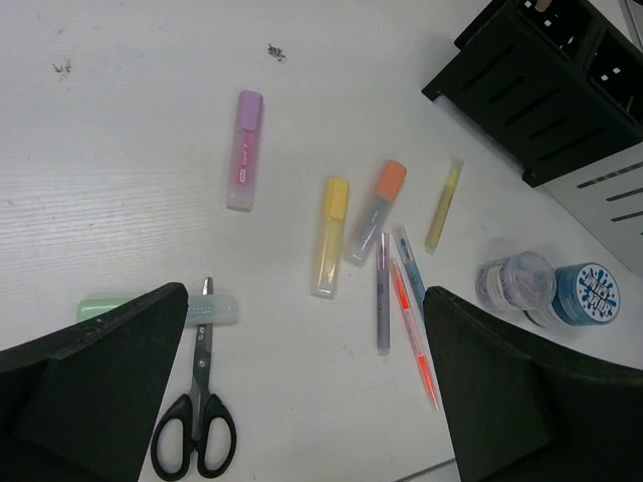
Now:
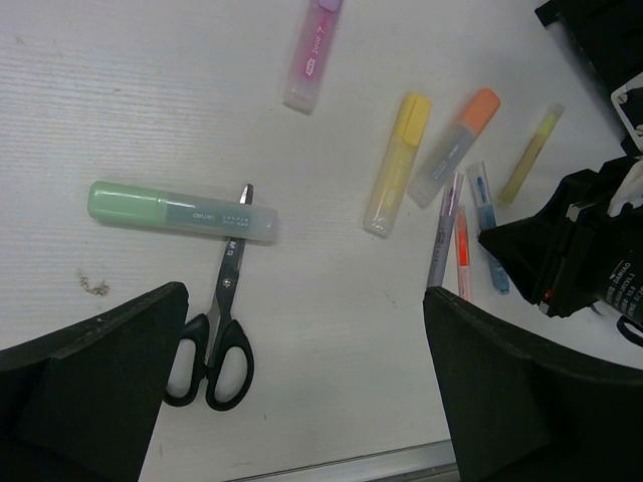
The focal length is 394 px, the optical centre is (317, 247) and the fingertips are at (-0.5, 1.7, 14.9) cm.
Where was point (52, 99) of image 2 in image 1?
[40, 243]
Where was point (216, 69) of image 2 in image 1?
[168, 192]
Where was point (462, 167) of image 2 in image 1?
[386, 227]
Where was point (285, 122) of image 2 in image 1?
[230, 221]
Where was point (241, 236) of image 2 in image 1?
[208, 322]
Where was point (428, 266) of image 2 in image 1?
[374, 315]
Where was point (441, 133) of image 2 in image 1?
[362, 203]
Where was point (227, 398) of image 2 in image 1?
[217, 465]
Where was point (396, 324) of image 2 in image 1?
[357, 371]
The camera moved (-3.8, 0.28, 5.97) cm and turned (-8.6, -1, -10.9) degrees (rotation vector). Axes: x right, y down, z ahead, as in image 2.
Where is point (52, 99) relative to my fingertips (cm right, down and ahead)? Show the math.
Same point in image 1: (40, 243)
Lens distortion: small, but the parallax is too slight for a reliable depth
Depth ≈ 24.1 cm
Right of the camera ≈ -16.4 cm
Down from the camera ≈ -9.1 cm
From the fingertips = (right, down, depth) − fingertips = (-16.4, -9.1, 24.1) − (-0.5, 1.7, 14.9) = (-15.9, -10.8, 9.2) cm
Would the fingertips close on that exact spot? no
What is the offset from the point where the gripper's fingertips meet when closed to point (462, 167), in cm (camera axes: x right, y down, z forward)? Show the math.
Same point in image 1: (386, 227)
Lens distortion: small
With the camera's turn undone = (386, 227) rotated by (8.6, 1, 10.9) degrees = (403, 181)
Shift in x = 403 − 462 = -59 px
Pixels from centre = 403 − 317 = 86 px
Depth = (focal length × move right − pixels from centre × move ahead) ÷ shift = (394 × (-3.8) − 86 × 5.97) ÷ (-59) = (-1497.2 − 513.42) ÷ (-59) = -2010.62 ÷ (-59) = 34.1 cm
Right of the camera = (x − centre x) × depth ÷ focal length = (462 − 317) × 34.1 ÷ 394 = 12.5 cm
Down from the camera = (y − centre y) × depth ÷ focal length = (167 − 247) × 34.1 ÷ 394 = -6.9 cm
From the fingertips = (right, down, depth) − fingertips = (12.5, -6.9, 34.1) − (-0.5, 1.7, 14.9) = (13.0, -8.6, 19.2) cm
Would the fingertips close on that exact spot? no
